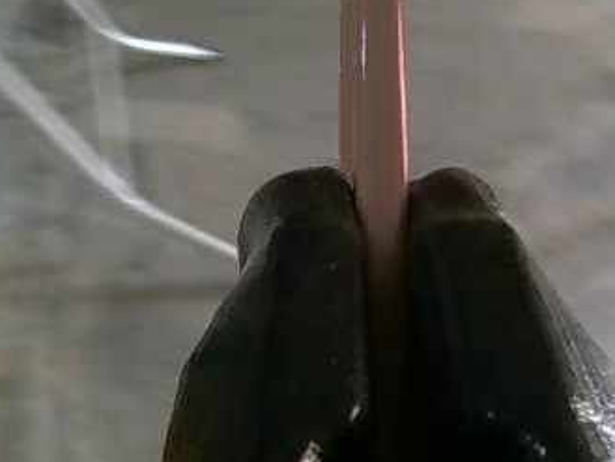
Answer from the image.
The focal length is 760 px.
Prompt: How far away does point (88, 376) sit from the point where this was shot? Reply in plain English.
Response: Close to 0.930 m.

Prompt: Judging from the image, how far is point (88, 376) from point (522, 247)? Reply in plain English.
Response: They're about 0.915 m apart.

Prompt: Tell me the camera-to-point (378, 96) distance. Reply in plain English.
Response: Estimated at 0.089 m.

